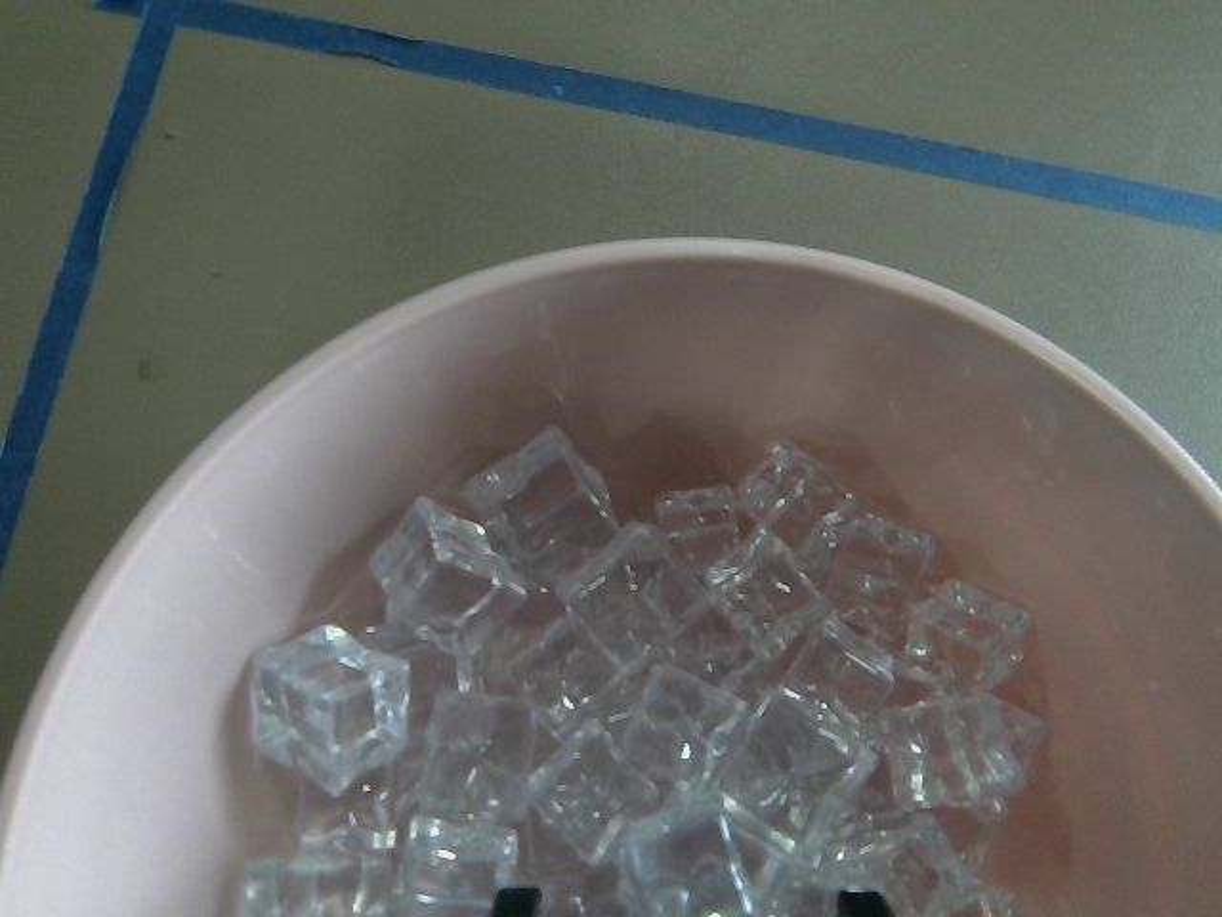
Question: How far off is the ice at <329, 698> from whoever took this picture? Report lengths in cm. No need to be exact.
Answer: It's 18 cm away.

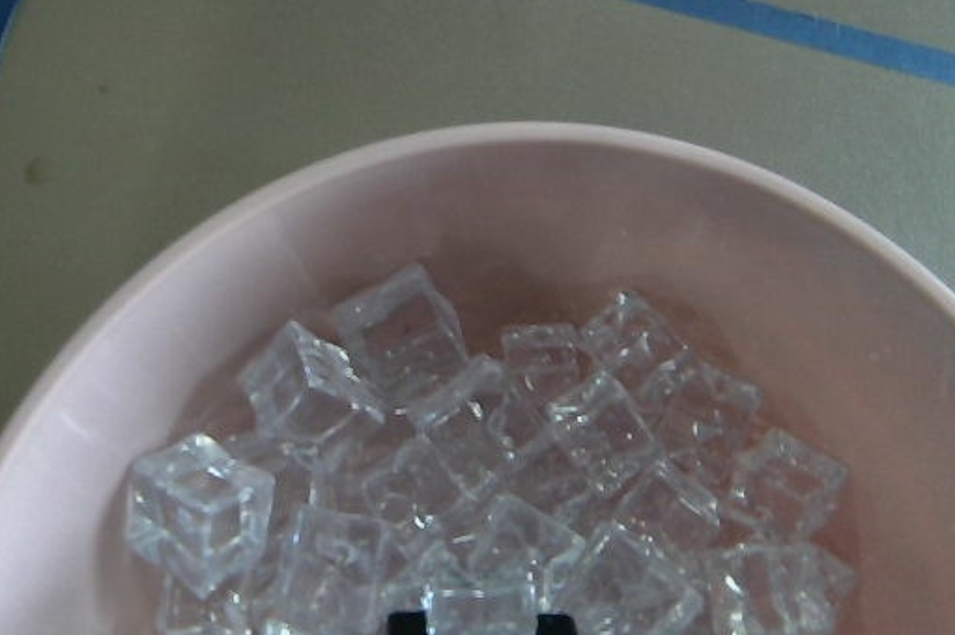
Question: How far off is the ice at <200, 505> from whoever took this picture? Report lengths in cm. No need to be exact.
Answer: It's 19 cm away.

